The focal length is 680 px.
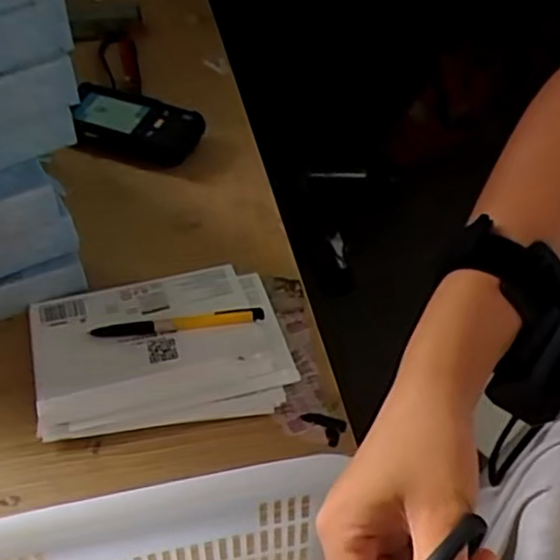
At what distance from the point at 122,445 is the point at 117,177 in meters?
0.316

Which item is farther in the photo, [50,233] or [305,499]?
[50,233]

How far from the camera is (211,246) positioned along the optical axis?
0.650 meters

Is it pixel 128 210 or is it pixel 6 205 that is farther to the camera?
pixel 128 210

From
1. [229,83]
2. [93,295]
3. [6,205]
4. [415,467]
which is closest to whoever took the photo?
[415,467]

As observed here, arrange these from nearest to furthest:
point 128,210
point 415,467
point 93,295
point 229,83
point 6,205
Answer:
1. point 415,467
2. point 6,205
3. point 93,295
4. point 128,210
5. point 229,83

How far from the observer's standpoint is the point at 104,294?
0.593 meters

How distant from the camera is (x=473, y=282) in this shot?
31.0 cm

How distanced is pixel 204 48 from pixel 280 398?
1.989 feet

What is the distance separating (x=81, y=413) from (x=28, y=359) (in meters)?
0.085

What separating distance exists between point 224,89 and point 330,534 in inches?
29.26

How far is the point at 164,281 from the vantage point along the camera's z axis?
1.983 feet

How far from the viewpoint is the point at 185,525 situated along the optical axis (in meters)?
0.374

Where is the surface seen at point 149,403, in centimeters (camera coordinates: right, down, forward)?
(-9.8, 9.3, 50.9)

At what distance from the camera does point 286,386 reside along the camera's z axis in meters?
0.542

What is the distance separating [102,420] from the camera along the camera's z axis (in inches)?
19.77

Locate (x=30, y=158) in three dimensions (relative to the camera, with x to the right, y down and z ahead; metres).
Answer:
(-0.196, -0.095, 0.537)

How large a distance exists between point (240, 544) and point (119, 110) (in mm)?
506

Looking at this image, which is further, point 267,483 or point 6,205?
point 6,205

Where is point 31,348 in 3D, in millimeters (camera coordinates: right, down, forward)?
(-203, 56, 554)

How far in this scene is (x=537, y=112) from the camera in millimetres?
347

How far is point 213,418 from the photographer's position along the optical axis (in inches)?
20.44

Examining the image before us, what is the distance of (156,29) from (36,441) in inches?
24.72
